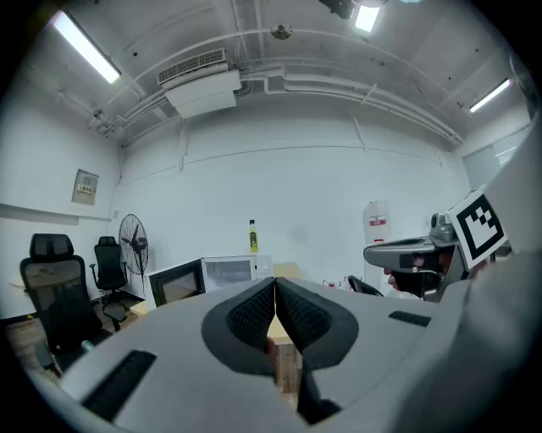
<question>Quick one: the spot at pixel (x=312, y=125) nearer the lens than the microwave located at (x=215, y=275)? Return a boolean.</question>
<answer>False</answer>
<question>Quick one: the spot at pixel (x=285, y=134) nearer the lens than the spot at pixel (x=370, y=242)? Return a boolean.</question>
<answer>False</answer>
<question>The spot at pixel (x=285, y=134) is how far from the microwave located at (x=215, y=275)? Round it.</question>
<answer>The distance is about 178 cm.</answer>
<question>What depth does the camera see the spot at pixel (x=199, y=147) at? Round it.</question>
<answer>It's roughly 155 cm from the lens.</answer>
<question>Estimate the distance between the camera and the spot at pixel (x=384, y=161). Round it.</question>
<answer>I'd say 146 cm.</answer>
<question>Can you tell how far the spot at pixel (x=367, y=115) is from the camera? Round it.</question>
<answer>Its depth is about 157 cm.</answer>
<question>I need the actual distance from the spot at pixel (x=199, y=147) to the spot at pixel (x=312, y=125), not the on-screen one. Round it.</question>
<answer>My estimate is 163 cm.</answer>
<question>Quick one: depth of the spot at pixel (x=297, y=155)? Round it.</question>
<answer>Its depth is about 149 cm.</answer>
